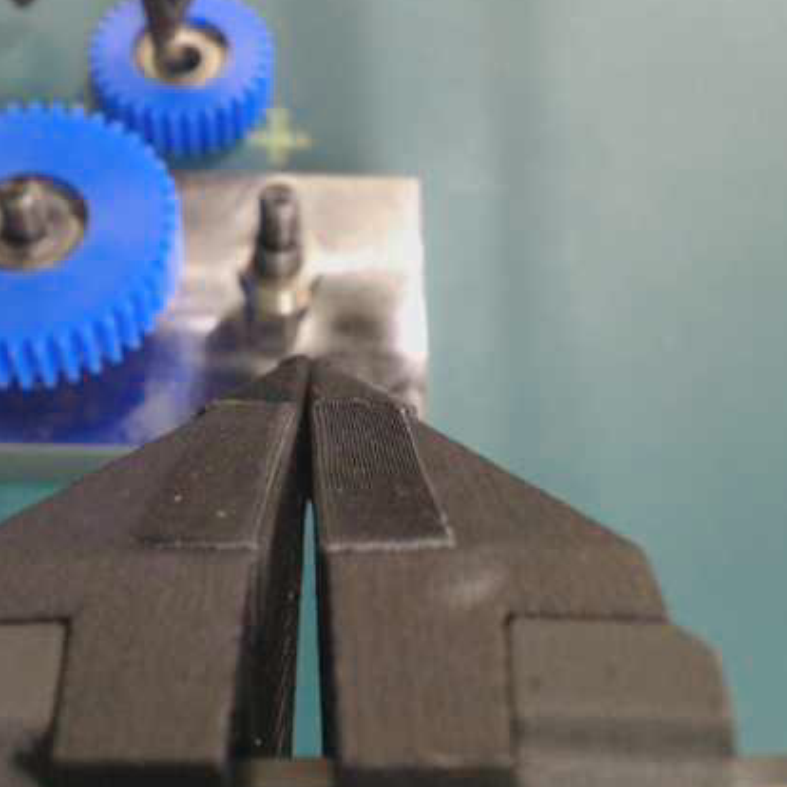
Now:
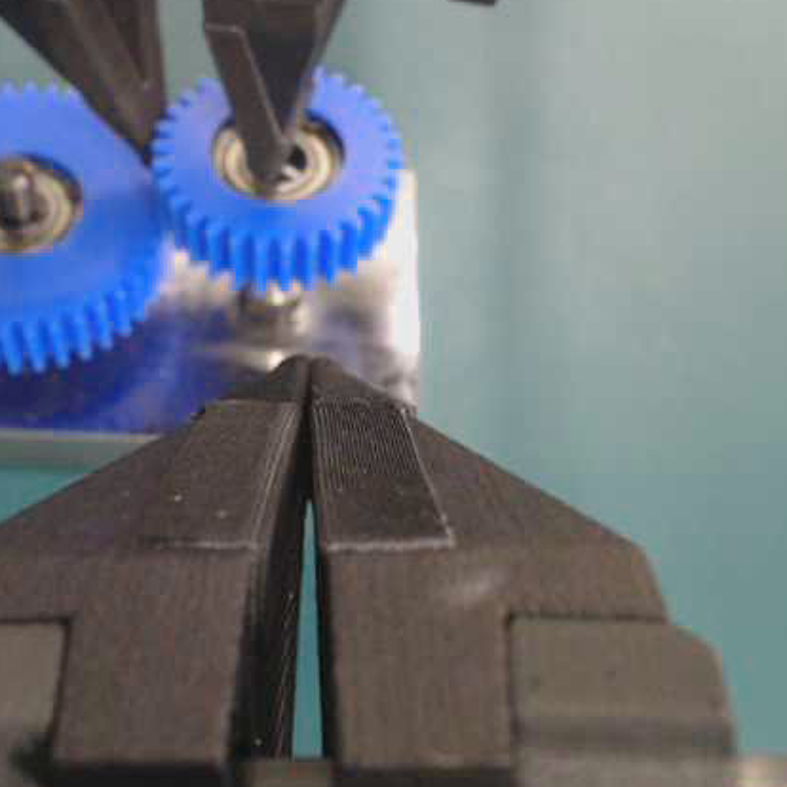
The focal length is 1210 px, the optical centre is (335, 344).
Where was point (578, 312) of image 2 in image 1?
[586, 315]
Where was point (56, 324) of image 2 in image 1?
[65, 339]
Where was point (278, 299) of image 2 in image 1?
[286, 308]
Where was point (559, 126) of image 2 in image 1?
[562, 130]
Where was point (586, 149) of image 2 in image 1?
[589, 152]
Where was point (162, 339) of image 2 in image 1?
[172, 352]
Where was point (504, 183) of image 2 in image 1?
[509, 188]
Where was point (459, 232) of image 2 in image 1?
[464, 238]
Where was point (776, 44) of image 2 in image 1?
[777, 42]
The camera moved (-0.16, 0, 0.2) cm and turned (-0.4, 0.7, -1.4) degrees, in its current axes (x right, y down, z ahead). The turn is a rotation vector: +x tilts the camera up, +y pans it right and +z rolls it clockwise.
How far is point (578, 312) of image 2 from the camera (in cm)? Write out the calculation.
Match in image 1: (586, 315)
Lens distortion: small
Without the rotation = (586, 315) rotated by (0.4, -0.7, 1.4) degrees = (571, 313)
Disparity in x = 571 - 578 = -7 px, too small to triangulate
Estimated depth ≈ 38.2 cm
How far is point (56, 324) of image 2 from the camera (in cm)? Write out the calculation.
Match in image 1: (65, 339)
Lens distortion: small
Without the rotation = (65, 339) rotated by (0.4, -0.7, 1.4) degrees = (50, 324)
Disparity in x = 50 - 56 = -6 px, too small to triangulate
Estimated depth ≈ 30.4 cm
